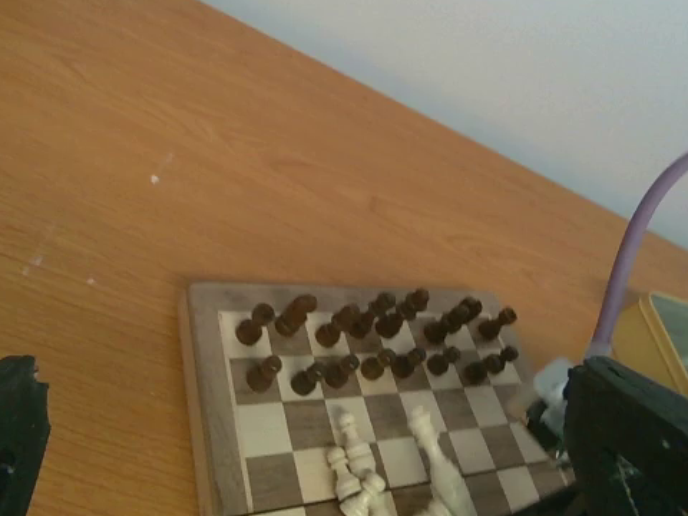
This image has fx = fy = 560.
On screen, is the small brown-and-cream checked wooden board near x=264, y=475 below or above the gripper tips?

Below.

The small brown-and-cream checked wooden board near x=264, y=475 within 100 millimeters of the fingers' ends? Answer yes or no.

No.

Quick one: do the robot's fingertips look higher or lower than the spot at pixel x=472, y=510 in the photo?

Higher.

